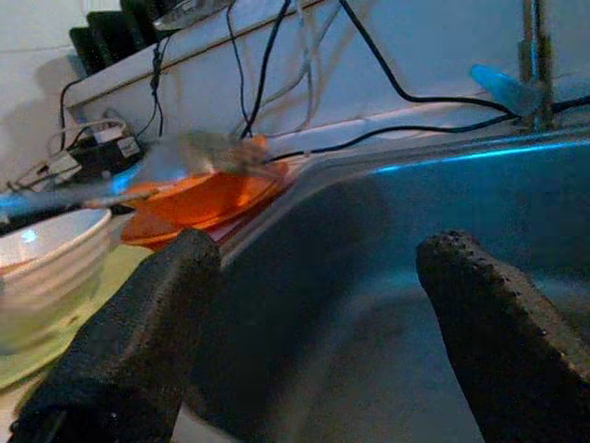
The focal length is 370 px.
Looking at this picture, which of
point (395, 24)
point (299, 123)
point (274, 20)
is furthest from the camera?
point (299, 123)

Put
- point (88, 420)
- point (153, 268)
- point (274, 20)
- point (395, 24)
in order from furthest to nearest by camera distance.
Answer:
point (274, 20)
point (395, 24)
point (153, 268)
point (88, 420)

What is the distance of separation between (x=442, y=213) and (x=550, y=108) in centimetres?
14.7

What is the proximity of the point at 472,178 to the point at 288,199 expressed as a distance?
200 millimetres

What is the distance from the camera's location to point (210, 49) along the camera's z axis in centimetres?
56.7

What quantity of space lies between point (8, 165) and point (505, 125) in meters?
0.885

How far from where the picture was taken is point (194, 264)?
0.267 feet

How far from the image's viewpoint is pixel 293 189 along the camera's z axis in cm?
44.8

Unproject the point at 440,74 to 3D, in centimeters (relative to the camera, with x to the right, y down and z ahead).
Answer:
(17.2, -16.9, 43.3)

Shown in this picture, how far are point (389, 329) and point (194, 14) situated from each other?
19.44 inches

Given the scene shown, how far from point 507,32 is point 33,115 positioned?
0.879 meters

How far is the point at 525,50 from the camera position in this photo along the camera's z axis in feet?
1.166

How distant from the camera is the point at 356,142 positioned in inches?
20.61

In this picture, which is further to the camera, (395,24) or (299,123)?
(299,123)

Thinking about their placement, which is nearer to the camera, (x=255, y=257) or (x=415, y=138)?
(x=255, y=257)

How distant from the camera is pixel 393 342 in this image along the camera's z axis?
412 mm

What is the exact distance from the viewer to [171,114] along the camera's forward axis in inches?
27.23

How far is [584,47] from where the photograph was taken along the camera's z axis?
370 millimetres

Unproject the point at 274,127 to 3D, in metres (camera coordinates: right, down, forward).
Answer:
(-0.032, -0.144, 0.592)

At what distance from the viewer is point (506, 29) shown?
0.381m

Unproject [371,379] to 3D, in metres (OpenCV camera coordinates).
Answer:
(0.080, 0.167, 0.381)

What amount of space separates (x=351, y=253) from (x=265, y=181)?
0.444 ft

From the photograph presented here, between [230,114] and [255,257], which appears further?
[230,114]
